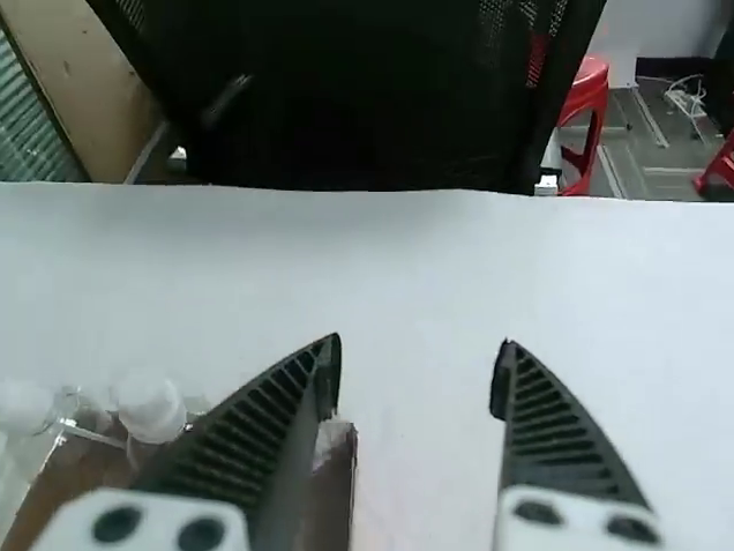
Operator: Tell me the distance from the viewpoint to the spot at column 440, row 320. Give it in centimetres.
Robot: ~36.5 cm
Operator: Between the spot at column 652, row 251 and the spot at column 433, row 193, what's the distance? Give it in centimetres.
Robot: ~17.2 cm
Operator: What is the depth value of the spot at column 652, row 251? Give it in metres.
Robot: ~0.392 m
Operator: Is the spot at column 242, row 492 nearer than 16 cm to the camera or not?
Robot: Yes
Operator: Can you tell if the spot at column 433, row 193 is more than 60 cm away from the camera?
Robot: No
